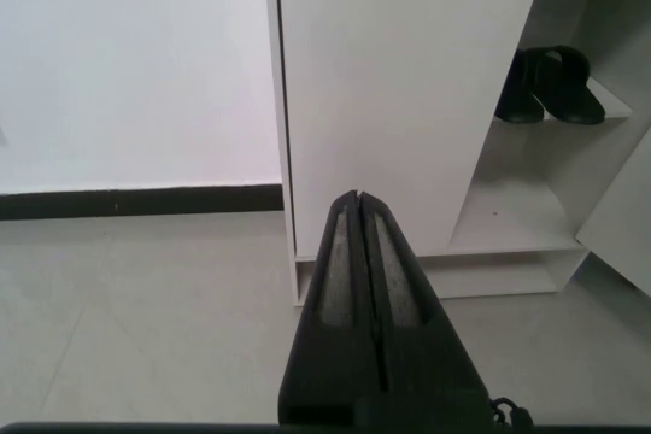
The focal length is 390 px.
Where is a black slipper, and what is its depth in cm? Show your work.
Pixel: (557, 76)
Edge pixels: (534, 96), (587, 79)
Apparent size = √((587 - 534)² + (96 - 79)²) = 56 px
Physical size ≈ 9.0 cm
Distance from the camera = focal length · physical size / apparent size = 390 · 9.0 / 56 = 62.7 cm
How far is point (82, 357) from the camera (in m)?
0.690
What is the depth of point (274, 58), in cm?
42.6
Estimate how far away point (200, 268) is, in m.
0.824
